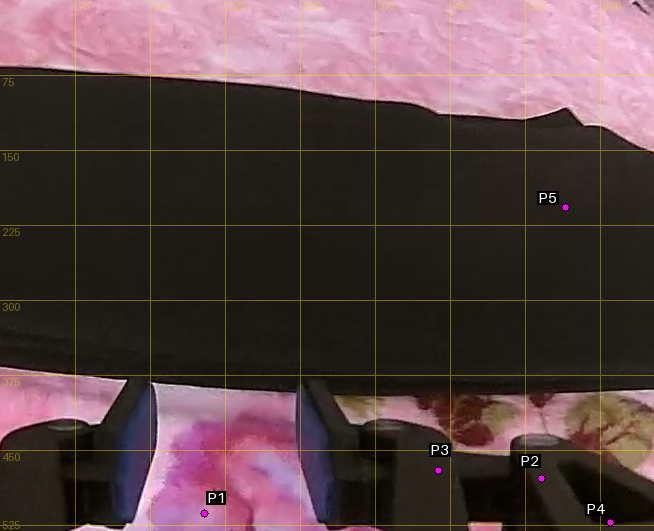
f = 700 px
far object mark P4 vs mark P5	Mark P5.
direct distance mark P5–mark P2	361 millimeters.
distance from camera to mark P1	234 millimeters.
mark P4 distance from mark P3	25 millimeters.
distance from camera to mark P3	92 millimeters.
